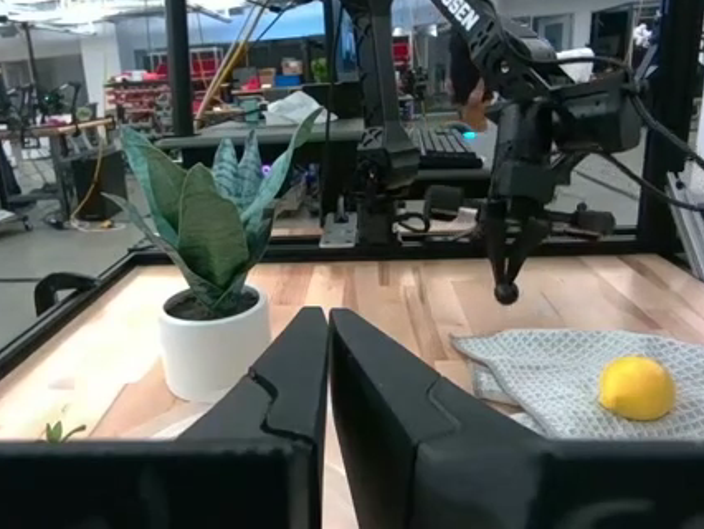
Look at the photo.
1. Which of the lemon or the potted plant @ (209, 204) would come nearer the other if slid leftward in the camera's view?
the lemon
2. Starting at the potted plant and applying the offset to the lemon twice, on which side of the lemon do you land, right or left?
right
